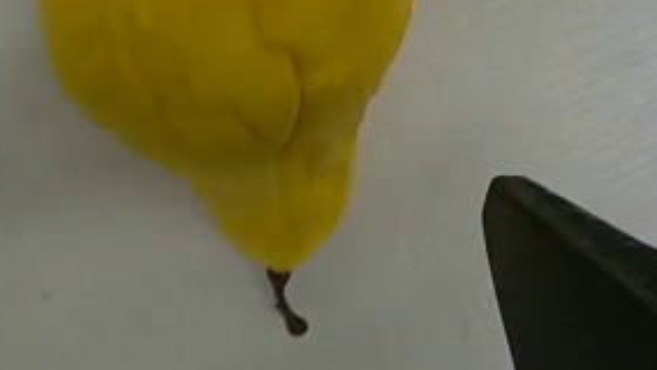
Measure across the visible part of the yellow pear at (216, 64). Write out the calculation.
Actual size ≈ 5.7 cm
Edges: (40, 5), (364, 114)
Apparent size = √((364 - 40)² + (114 - 5)²) = 342 px
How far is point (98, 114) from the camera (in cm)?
15.1
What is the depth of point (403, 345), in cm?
21.6
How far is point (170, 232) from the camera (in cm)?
21.0
